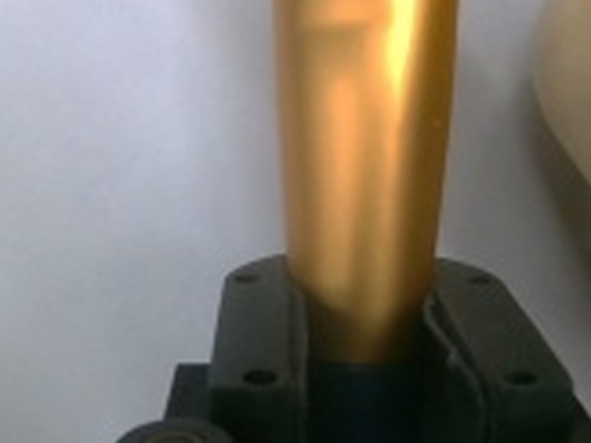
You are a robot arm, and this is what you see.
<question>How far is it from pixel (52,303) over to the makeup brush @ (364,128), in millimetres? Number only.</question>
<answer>74</answer>
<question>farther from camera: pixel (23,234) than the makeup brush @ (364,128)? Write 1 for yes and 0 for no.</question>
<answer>1</answer>
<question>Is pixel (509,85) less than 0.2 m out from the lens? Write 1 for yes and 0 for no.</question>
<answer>1</answer>
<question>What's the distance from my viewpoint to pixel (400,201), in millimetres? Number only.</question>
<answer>81</answer>
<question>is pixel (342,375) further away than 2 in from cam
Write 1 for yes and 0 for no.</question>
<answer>1</answer>
